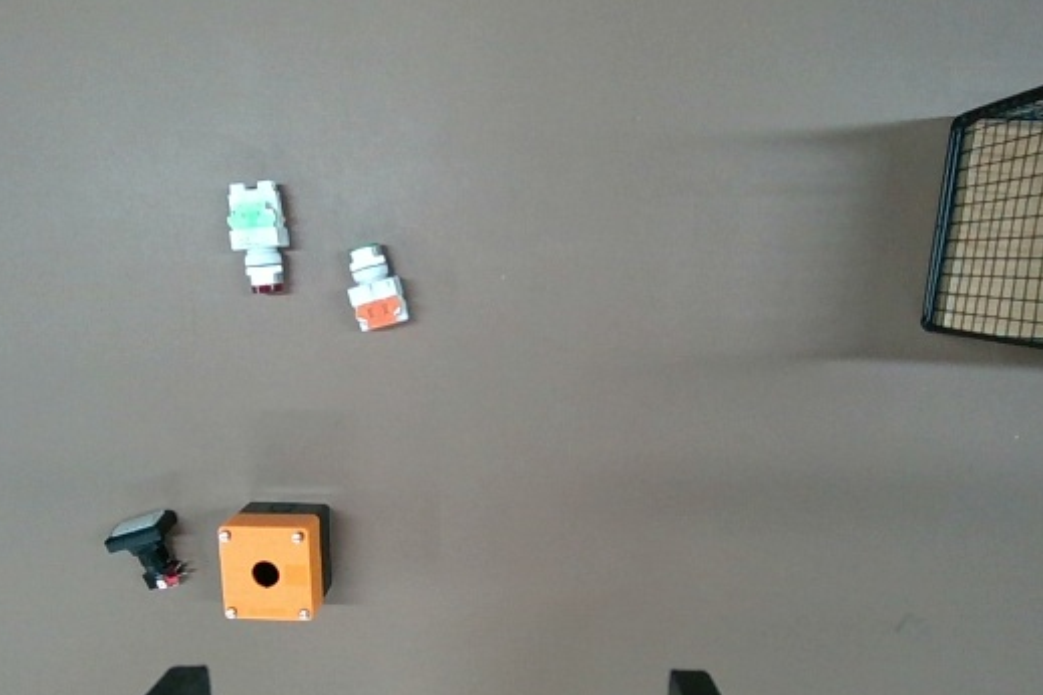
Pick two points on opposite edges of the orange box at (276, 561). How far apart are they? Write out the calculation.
Physical span ≈ 8.3 cm
Edge pixels: (220, 561), (328, 561)
Span in pixels = 328 - 220 = 108 px
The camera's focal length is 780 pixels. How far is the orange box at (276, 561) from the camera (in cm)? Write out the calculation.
Depth = focal length · physical span / span in pixels = 780 · 8.3 / 108 = 59.9 cm
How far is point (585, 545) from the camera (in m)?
0.65
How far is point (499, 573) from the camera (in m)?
0.66
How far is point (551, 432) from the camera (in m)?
0.63
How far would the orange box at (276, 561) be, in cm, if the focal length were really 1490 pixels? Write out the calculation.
Depth = focal length · physical span / span in pixels = 1490 · 8.3 / 108 = 114.5 cm
